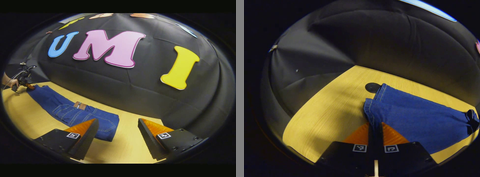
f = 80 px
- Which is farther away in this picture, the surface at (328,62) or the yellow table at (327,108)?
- the surface at (328,62)
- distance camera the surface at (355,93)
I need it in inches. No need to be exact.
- about 9 inches
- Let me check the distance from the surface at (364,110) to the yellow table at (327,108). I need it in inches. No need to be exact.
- about 3 inches
